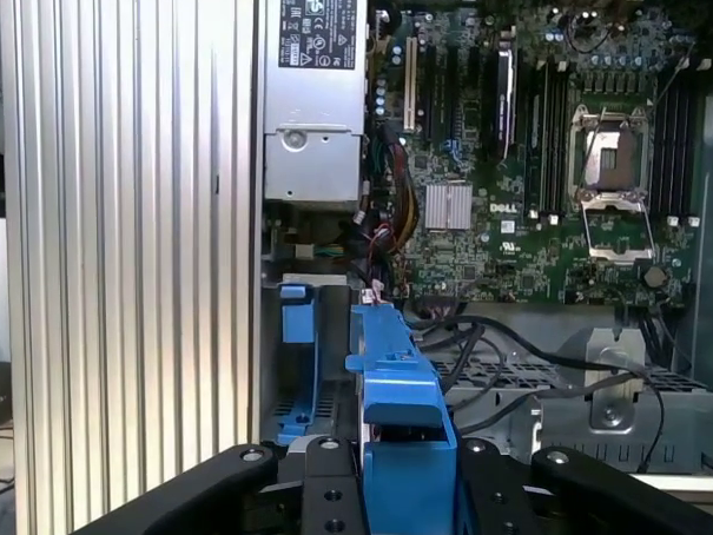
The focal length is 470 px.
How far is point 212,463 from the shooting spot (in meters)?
0.101

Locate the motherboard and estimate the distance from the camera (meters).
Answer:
(530,160), 0.458 meters

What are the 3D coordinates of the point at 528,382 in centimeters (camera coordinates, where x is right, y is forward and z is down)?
(14.9, 40.4, 10.0)

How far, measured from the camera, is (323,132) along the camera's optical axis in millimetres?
314

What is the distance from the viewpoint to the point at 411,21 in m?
0.455

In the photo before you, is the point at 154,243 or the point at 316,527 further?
the point at 154,243

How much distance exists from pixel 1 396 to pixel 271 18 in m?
0.533

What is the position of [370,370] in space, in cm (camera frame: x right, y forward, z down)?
(0.4, 12.8, 2.8)

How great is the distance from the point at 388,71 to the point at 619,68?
0.741 feet

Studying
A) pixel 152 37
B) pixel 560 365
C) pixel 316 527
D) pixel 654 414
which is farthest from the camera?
pixel 152 37

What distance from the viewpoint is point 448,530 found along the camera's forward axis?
0.344 feet

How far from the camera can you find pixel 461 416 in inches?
15.31

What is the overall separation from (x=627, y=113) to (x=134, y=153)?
19.82 inches

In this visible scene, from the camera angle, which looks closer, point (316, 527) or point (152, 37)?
point (316, 527)

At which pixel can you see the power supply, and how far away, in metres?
[311,88], 0.312 metres

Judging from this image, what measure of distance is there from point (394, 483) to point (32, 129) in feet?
1.852

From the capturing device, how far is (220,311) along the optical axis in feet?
1.628

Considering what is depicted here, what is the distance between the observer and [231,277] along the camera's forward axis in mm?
495

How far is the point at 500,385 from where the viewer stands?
0.399 m
